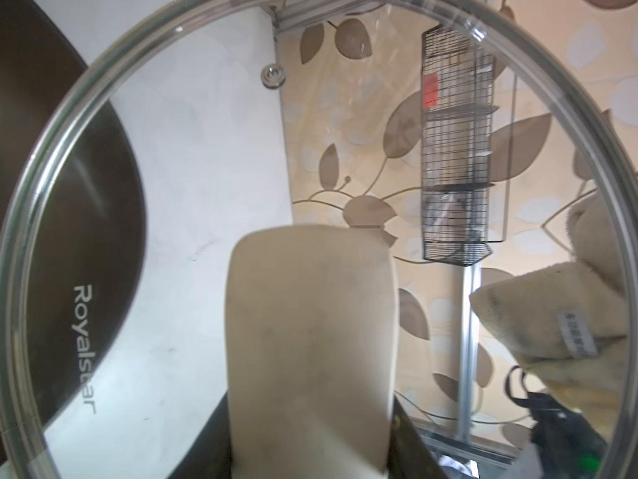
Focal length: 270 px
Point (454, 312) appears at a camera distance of 65.5 centimetres.
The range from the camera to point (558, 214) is 52.8 centimetres.
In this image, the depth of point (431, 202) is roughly 57.4 centimetres.
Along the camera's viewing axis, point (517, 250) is 56.4 centimetres out.
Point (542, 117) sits 50.5 centimetres from the camera.
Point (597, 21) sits 45.3 centimetres from the camera.
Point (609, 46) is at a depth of 45.5 centimetres.
